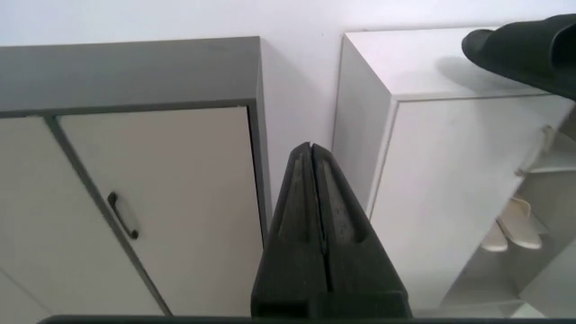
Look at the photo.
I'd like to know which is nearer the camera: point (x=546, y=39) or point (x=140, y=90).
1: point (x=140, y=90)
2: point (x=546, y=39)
2
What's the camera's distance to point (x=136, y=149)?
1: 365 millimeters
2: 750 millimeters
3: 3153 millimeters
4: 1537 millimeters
1
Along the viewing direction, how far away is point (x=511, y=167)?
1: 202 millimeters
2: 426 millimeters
2
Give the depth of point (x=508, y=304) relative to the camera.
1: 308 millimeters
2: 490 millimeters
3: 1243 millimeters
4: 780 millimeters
4
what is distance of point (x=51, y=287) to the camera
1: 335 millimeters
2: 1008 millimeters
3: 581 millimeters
3
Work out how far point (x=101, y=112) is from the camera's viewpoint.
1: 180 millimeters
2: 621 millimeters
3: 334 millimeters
3
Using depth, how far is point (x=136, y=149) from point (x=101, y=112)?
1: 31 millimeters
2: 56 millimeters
2
